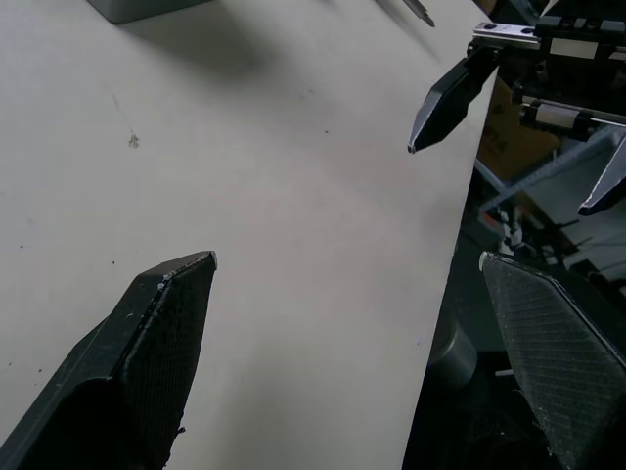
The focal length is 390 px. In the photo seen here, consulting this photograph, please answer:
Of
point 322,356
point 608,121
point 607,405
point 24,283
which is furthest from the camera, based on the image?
point 608,121

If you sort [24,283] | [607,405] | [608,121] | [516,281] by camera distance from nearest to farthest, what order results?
[607,405] → [516,281] → [24,283] → [608,121]

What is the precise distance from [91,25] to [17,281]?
116mm

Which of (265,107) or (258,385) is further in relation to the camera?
(265,107)

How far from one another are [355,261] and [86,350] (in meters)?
0.139

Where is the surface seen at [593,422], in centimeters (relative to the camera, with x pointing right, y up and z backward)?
(4.4, -3.0, -6.1)

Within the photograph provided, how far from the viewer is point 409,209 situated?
22.8cm

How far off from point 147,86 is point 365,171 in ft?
0.392

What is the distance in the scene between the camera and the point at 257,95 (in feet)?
0.659

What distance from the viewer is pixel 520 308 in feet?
0.272

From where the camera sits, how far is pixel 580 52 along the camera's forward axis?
6.64 inches

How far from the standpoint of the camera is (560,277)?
0.073 m

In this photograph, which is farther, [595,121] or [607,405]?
[595,121]

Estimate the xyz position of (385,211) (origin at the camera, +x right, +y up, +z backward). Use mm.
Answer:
(40, 12, -215)

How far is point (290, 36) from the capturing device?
243 millimetres

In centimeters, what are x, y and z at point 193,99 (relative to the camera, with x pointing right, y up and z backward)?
(-5.5, 6.1, -17.5)

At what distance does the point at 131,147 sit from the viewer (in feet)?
0.481

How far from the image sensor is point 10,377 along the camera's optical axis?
0.325ft

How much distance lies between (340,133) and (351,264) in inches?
3.32

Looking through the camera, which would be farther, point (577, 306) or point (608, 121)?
point (608, 121)

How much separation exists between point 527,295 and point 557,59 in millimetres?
151

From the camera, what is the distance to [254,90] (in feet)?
0.662

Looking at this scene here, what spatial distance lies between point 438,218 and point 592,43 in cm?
11.3
